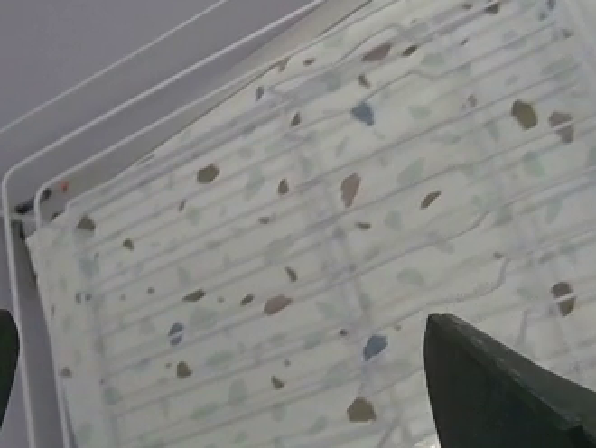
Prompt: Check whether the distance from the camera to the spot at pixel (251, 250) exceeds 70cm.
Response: No

